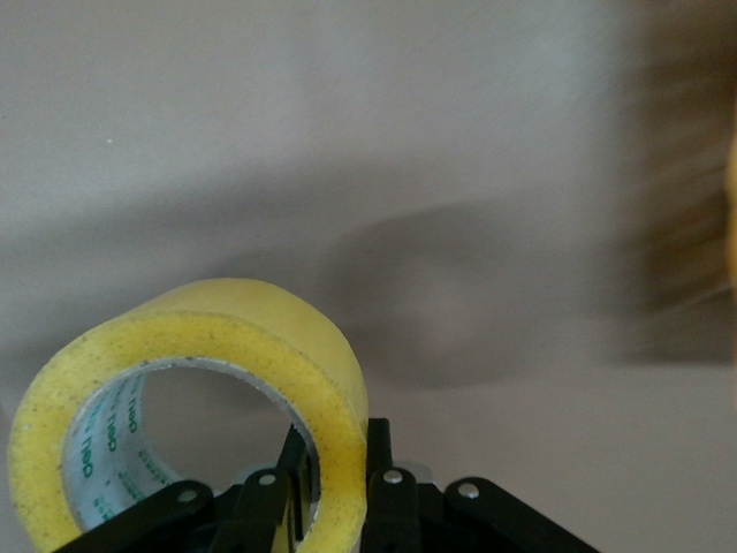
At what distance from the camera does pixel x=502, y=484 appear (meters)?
Its depth is about 0.302m.
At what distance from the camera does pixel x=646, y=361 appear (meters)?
Its depth is about 0.262m.
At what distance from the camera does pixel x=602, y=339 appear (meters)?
Its depth is about 0.263m.
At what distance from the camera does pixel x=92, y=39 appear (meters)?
Its depth is about 0.252m.
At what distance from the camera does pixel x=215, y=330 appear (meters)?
Its depth is about 0.124m.
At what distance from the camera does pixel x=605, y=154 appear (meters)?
Its depth is about 0.230m.
